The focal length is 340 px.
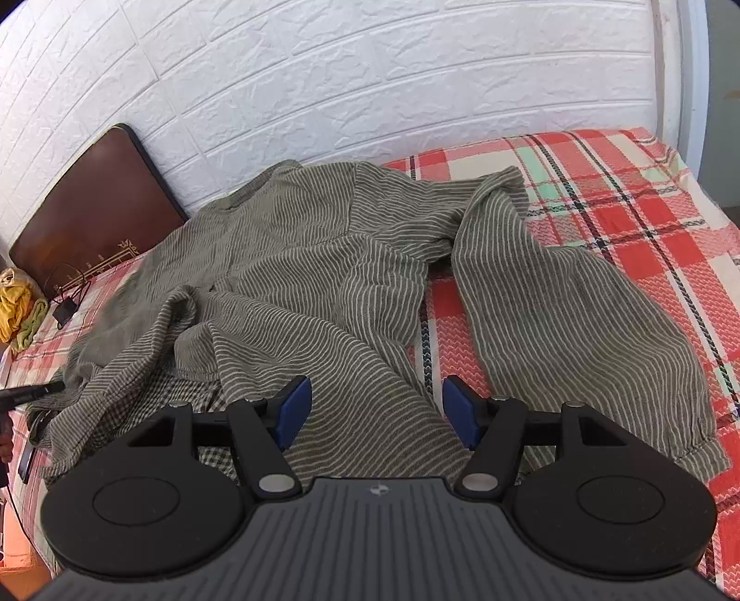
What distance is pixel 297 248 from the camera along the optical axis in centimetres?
31.5

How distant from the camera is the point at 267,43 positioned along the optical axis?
1.090 ft

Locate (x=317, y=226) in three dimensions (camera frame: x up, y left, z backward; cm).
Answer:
(7.2, 6.0, -33.8)

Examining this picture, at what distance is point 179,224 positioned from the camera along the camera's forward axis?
1.745ft

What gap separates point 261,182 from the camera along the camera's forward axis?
0.448 m

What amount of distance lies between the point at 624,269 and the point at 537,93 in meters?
0.292

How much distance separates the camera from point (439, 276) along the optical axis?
26.3 centimetres

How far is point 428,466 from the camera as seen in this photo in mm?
157

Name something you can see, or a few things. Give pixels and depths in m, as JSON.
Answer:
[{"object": "white brick wall", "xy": [370, 70], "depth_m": 0.362}, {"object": "grey-green striped shirt", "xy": [324, 278], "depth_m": 0.285}, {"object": "red plaid bed sheet", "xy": [625, 194], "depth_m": 0.244}]

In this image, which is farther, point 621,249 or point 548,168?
point 548,168

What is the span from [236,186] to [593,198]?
1.601ft

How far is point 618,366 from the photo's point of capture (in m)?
0.163

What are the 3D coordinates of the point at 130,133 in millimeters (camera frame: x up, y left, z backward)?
(266, 398, -404)

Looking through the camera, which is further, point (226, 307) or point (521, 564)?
point (226, 307)

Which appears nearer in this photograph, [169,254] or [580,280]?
[580,280]

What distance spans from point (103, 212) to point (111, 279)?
14.3 cm

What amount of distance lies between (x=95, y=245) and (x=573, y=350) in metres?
0.862

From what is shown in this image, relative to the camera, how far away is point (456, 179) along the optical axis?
335 millimetres
